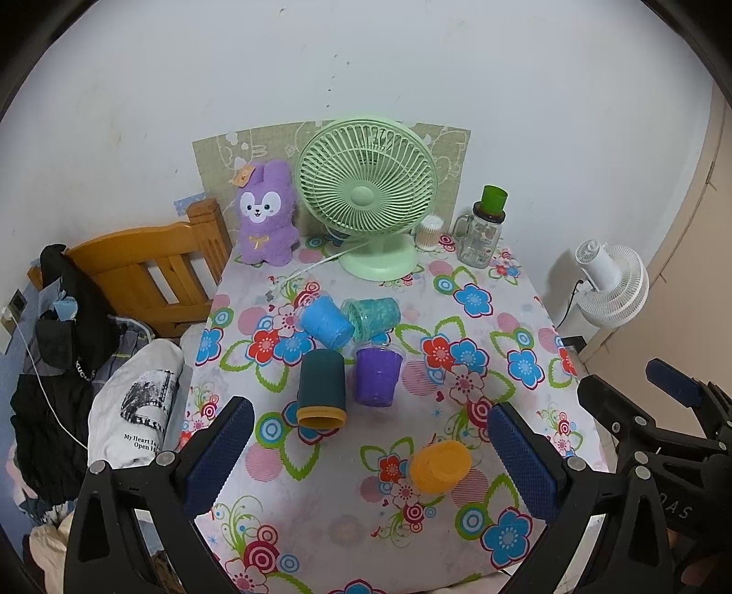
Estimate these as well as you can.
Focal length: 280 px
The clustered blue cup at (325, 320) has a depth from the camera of 43.3 centimeters.
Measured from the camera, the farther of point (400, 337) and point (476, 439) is point (400, 337).
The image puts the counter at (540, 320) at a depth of 52.0 centimeters.
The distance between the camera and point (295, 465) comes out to 34.2 centimeters.
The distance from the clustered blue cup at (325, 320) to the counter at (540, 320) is 44.0 centimeters.
